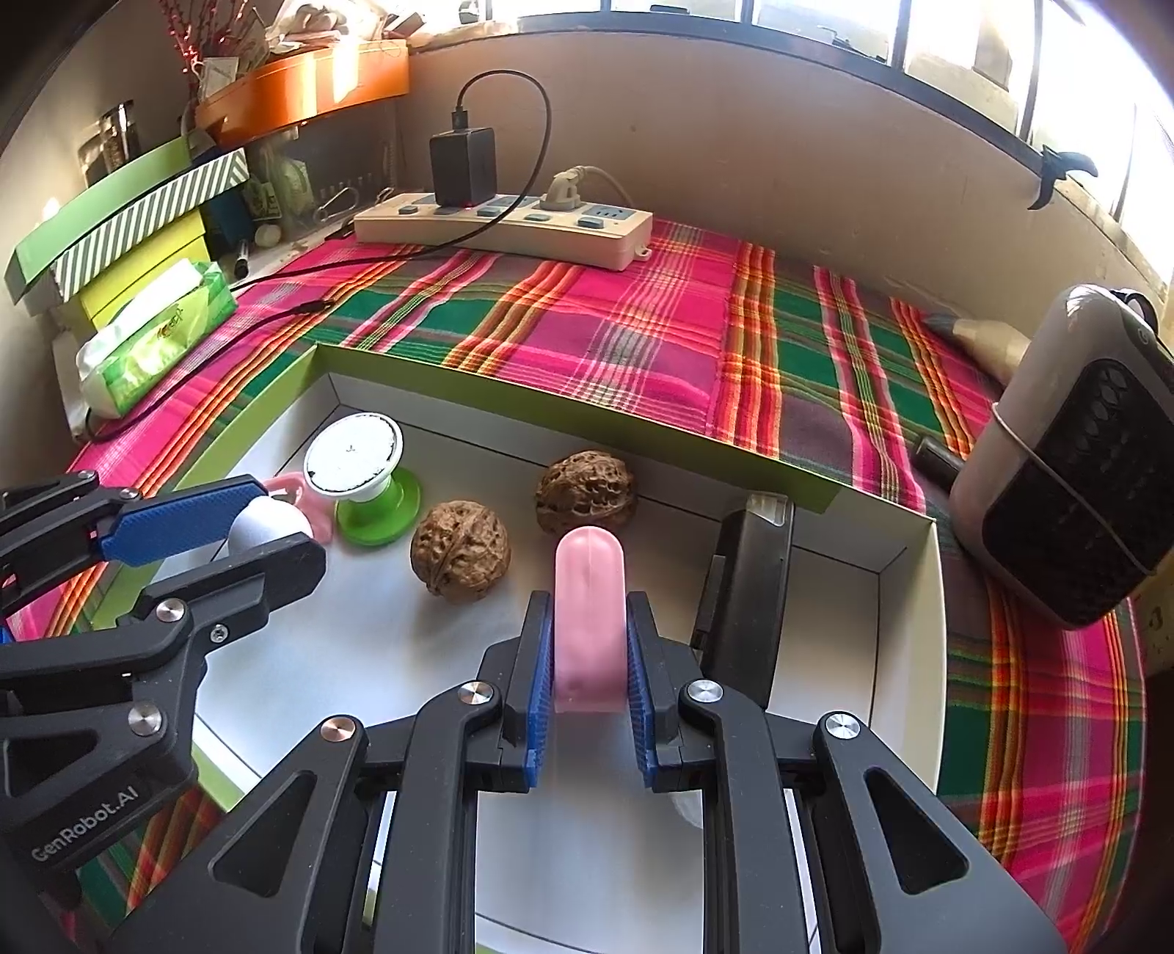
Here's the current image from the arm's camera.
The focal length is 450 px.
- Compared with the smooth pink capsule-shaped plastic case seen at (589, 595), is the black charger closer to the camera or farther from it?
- Farther.
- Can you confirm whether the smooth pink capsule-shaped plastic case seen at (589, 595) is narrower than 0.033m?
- Yep.
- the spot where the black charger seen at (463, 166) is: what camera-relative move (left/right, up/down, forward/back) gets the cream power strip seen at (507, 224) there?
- 0.04m left; 0.06m up; 0.01m back.
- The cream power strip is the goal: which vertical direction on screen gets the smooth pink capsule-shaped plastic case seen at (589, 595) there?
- Up.
